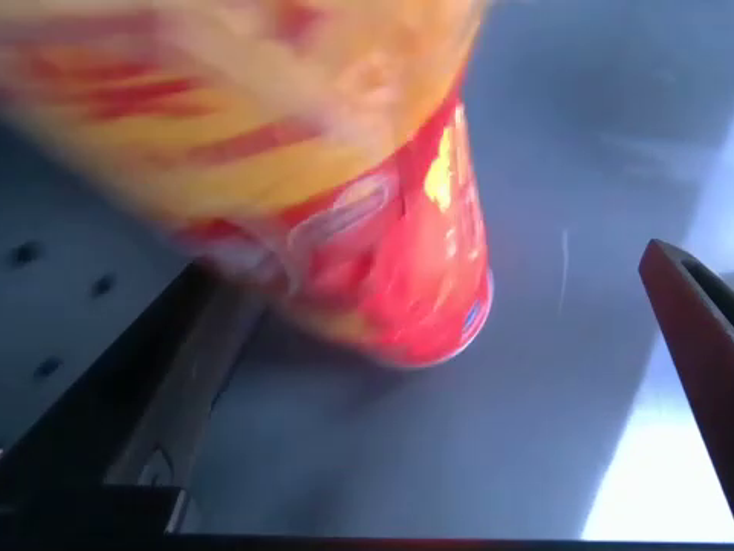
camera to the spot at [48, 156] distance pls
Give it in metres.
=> 0.115
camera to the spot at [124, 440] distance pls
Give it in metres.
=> 0.071
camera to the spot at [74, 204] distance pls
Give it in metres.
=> 0.125
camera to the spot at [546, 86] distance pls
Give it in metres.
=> 0.244
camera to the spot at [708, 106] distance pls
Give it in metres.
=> 0.237
